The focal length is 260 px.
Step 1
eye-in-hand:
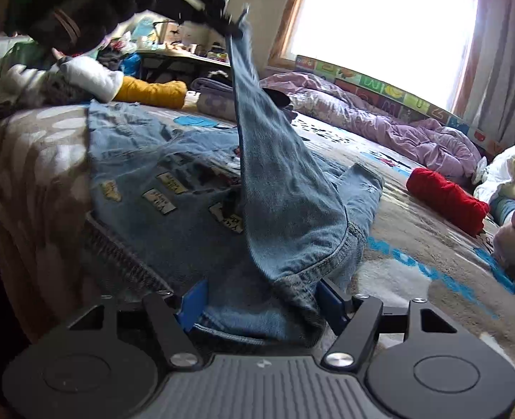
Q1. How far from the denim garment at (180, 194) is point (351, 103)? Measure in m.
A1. 1.705 metres

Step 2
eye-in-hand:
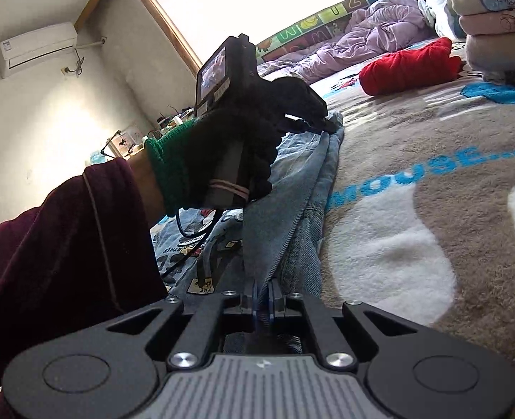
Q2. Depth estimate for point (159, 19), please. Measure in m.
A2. 1.763 metres

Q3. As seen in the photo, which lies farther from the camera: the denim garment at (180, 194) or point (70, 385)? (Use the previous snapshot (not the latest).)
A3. the denim garment at (180, 194)

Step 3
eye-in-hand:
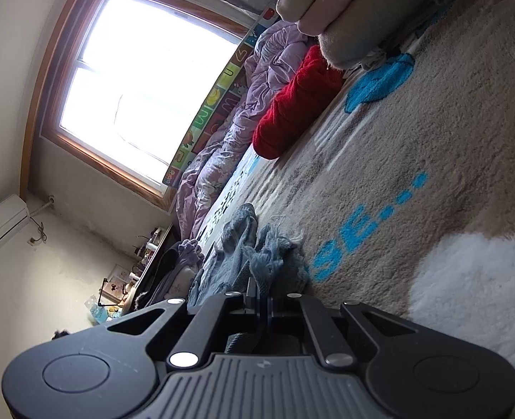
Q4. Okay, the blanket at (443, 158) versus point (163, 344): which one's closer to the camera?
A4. point (163, 344)

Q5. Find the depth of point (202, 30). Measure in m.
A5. 1.592 metres

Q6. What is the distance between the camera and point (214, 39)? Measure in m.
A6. 1.628 metres

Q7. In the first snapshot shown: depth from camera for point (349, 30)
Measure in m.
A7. 1.650 metres

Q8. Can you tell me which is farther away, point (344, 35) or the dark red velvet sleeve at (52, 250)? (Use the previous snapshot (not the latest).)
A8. point (344, 35)

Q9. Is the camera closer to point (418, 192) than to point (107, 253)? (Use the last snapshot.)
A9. yes

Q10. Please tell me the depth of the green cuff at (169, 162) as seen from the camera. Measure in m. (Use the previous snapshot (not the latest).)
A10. 0.211 metres

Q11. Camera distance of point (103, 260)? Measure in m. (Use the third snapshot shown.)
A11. 2.249 metres

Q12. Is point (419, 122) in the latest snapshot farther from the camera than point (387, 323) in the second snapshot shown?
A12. yes

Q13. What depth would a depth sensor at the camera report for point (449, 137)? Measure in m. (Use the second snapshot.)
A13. 0.200 metres

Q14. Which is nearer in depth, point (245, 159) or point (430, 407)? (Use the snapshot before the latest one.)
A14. point (430, 407)

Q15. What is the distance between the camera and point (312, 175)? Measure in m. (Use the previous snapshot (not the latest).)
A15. 0.249 metres

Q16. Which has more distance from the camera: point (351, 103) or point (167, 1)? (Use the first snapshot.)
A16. point (351, 103)

